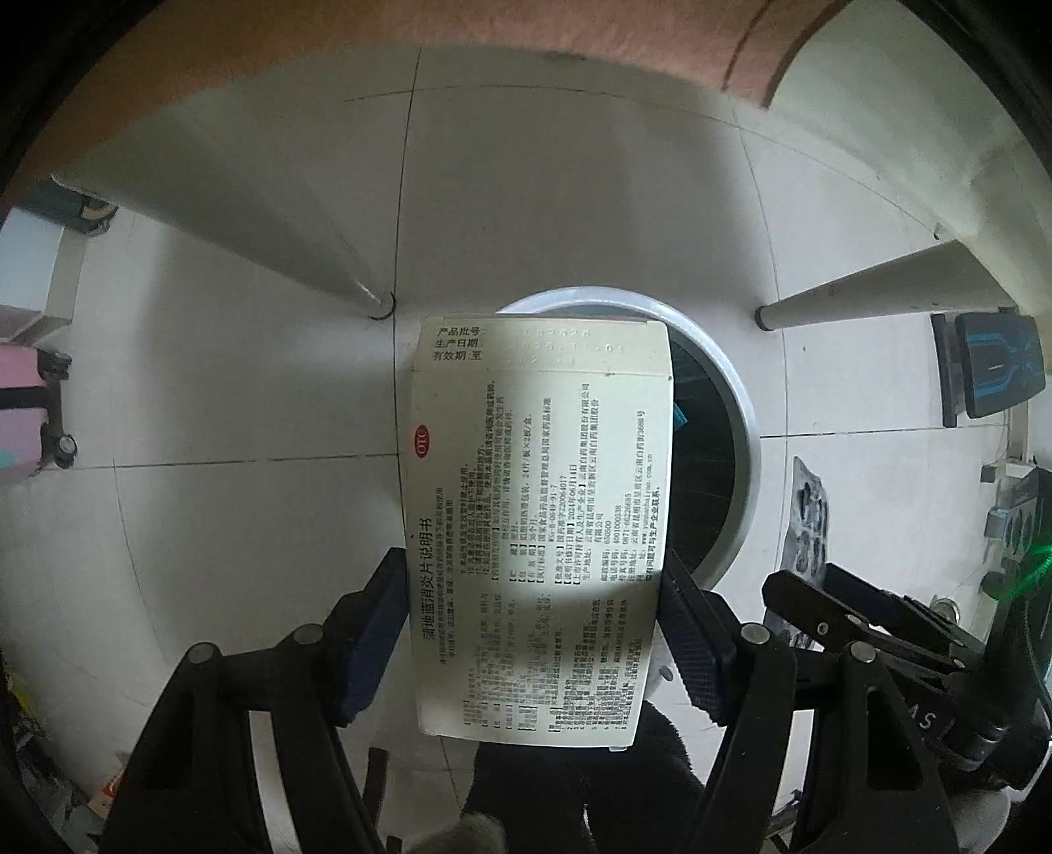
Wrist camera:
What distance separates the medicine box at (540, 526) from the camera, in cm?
Approximately 10.5 cm.
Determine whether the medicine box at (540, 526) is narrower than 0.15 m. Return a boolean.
true
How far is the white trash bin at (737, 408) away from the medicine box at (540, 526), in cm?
I'd say 21.1 cm.
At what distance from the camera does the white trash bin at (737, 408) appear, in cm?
The white trash bin at (737, 408) sits about 25.5 cm away.
